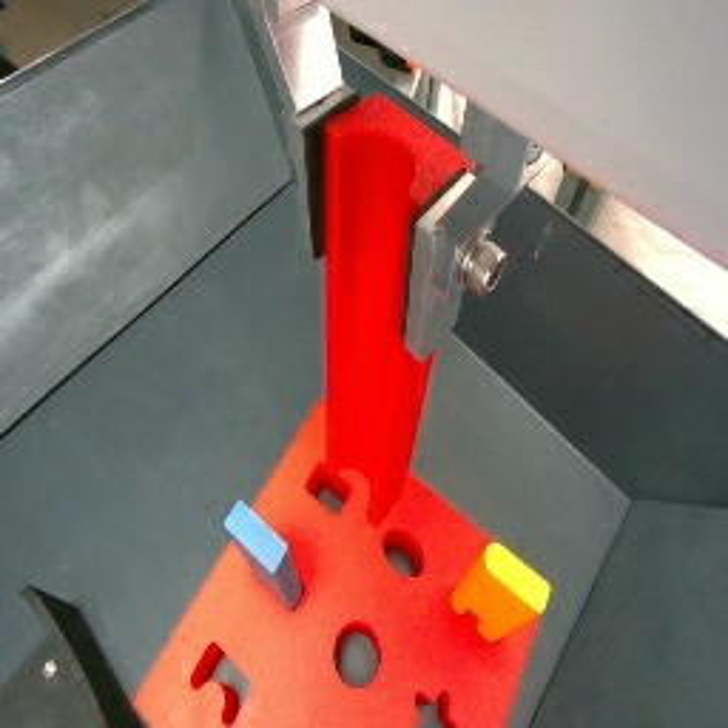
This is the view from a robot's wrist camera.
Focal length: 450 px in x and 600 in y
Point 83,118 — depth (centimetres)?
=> Approximately 47.6 cm
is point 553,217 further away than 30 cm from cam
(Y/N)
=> Y
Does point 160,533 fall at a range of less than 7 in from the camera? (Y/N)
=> N
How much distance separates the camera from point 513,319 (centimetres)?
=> Approximately 45.6 cm
